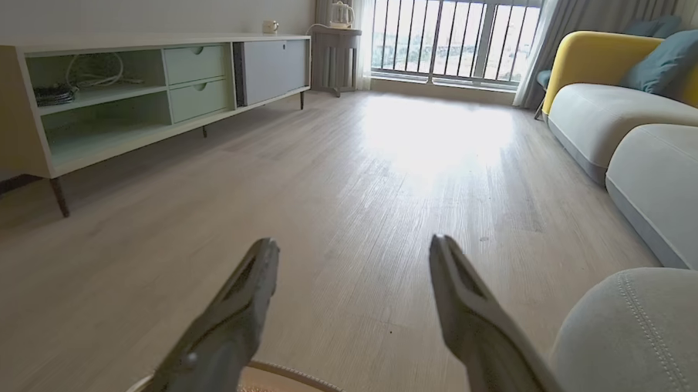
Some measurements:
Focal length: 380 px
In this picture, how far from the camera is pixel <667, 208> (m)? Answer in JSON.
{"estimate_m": 1.07}

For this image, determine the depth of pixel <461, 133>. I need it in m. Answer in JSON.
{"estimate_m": 2.44}

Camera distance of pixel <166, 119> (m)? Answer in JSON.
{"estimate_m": 1.58}

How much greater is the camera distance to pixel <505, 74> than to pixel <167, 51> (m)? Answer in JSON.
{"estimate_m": 2.36}

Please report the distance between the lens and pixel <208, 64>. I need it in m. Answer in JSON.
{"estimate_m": 1.73}

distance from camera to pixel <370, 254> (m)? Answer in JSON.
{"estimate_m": 1.12}

